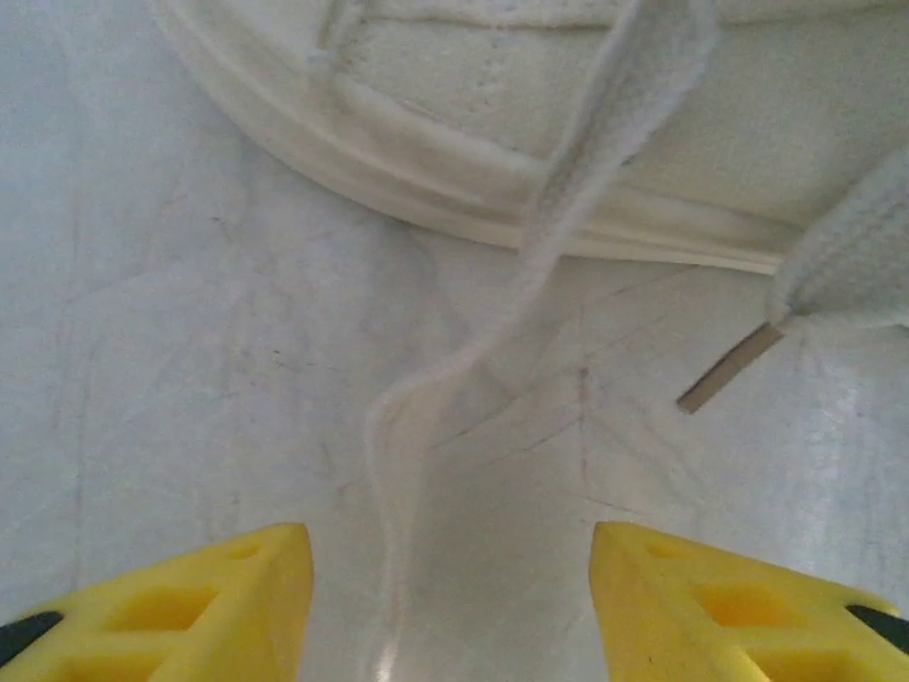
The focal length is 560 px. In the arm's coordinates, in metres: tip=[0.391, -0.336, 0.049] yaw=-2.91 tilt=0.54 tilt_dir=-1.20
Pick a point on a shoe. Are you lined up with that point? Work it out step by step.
Shoe: at (428, 110)
Where the gripper would land: (460, 516)
Error right in the image ≈ -0.001 m
Error up in the image ≈ 0.068 m
Image right, in the arm's axes = (cos(yaw), sin(yaw)) = (cos(-2.91), sin(-2.91)) = (-0.973, -0.230)
Image up, in the arm's axes = (-sin(yaw), cos(yaw)) = (0.230, -0.973)
Move = error right × image right + error up × image up = -0.001 × (-0.973, -0.230) + 0.068 × (0.230, -0.973) = (0.017, -0.066) m
Target = tip + move = (0.391, -0.336) + (0.017, -0.066) = (0.408, -0.402) m
Distance to move = √(0.017² + (-0.066)²) = 0.068 m
Lined up (within 0.02 m)? 0.068 ≥ 0.02, so no
